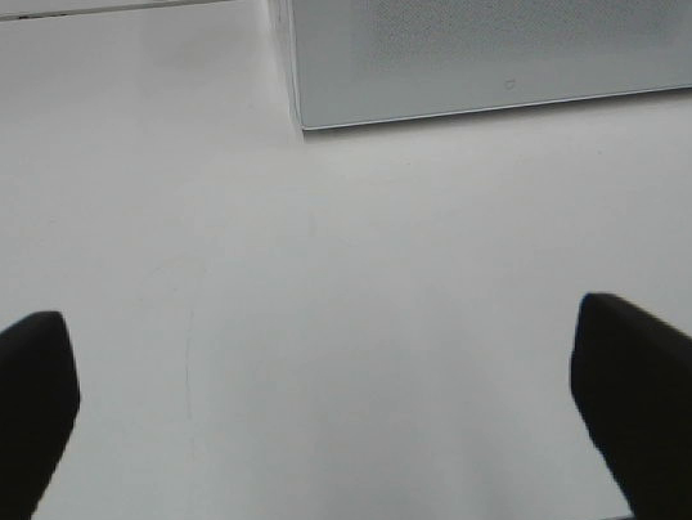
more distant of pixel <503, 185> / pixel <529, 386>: Pixel <503, 185>
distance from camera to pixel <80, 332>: 0.43 metres
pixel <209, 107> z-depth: 0.58 metres
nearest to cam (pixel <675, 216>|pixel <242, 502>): Pixel <242, 502>
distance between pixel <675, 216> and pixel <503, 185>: 0.13 metres
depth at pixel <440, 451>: 0.38 metres
